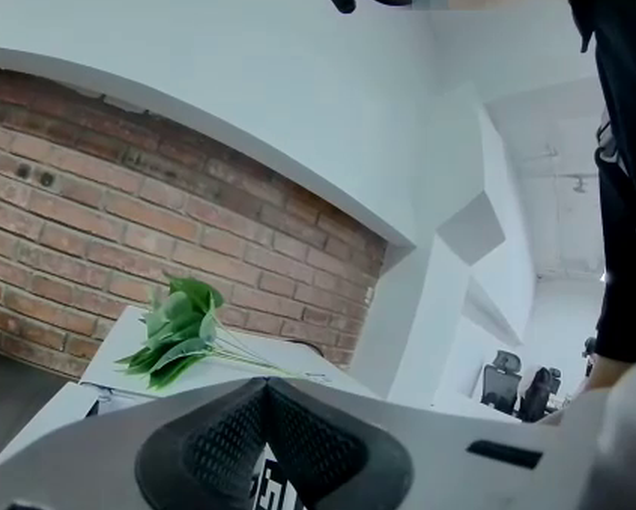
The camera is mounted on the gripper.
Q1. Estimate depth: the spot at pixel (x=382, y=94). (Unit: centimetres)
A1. 70.8 cm

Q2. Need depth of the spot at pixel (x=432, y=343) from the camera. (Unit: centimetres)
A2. 80.6 cm

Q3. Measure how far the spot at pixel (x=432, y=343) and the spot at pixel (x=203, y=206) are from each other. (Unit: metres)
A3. 0.893 m

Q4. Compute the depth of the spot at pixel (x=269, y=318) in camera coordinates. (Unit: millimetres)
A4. 612 mm

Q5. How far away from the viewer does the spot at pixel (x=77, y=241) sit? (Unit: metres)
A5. 0.318 m

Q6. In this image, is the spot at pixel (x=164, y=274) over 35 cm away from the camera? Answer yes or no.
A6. yes

